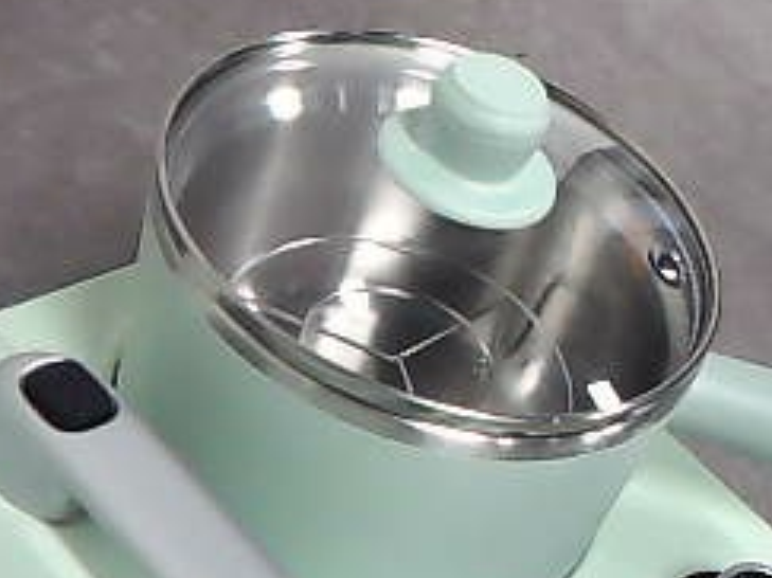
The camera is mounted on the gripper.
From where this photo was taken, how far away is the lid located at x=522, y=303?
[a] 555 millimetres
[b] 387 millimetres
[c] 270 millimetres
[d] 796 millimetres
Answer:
b
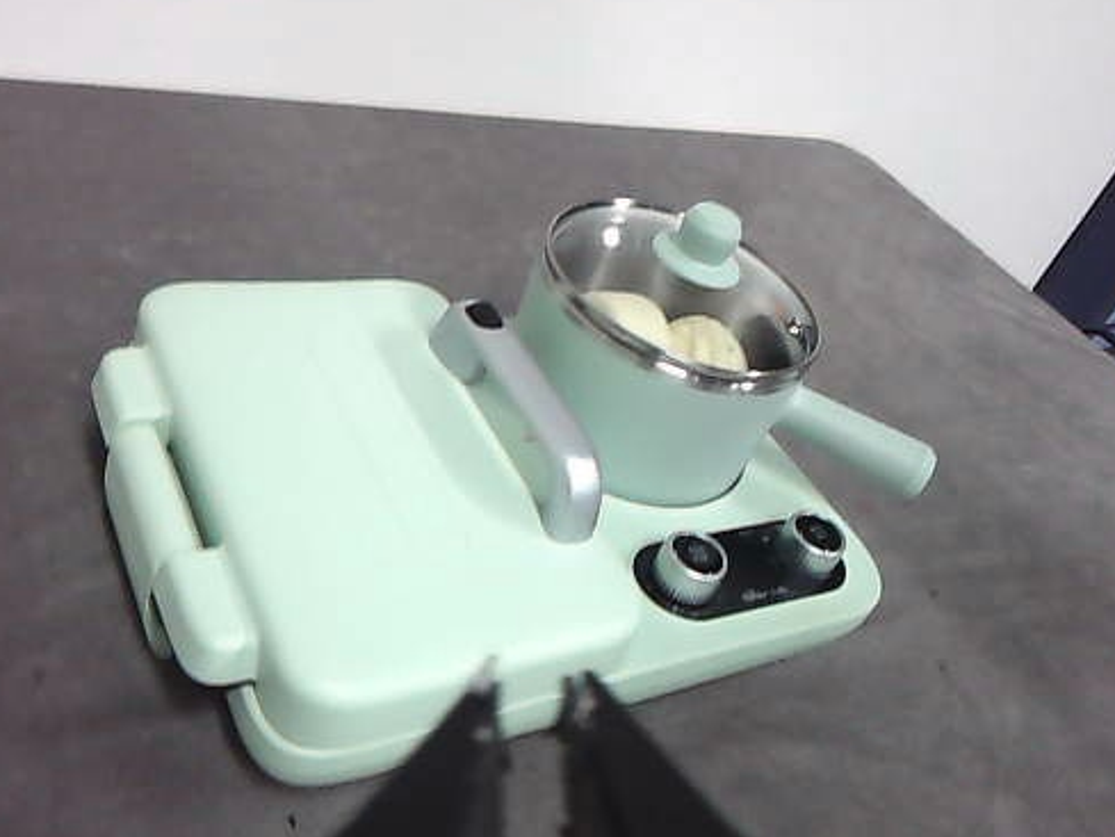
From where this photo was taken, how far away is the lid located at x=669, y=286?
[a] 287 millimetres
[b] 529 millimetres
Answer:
b
